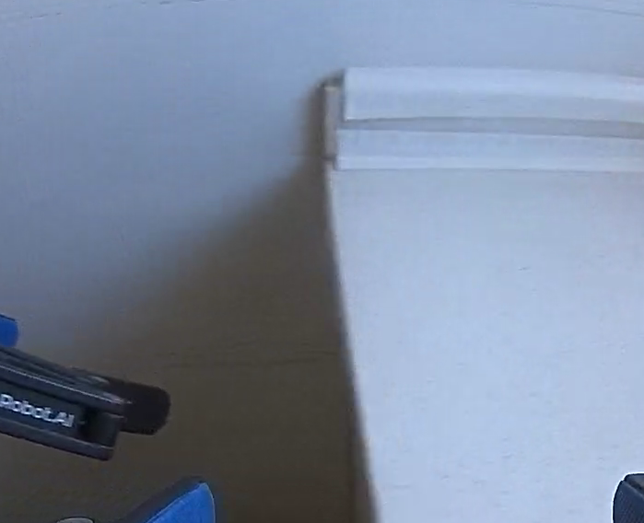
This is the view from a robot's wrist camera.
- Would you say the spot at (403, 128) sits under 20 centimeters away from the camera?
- No
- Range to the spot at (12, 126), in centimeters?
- Approximately 45.3 centimeters
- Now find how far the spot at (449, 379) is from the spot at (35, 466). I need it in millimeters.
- Approximately 526 millimeters
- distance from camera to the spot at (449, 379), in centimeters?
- Approximately 29.5 centimeters
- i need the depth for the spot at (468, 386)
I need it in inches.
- Approximately 11.4 inches
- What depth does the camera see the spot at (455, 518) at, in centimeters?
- Approximately 23.3 centimeters
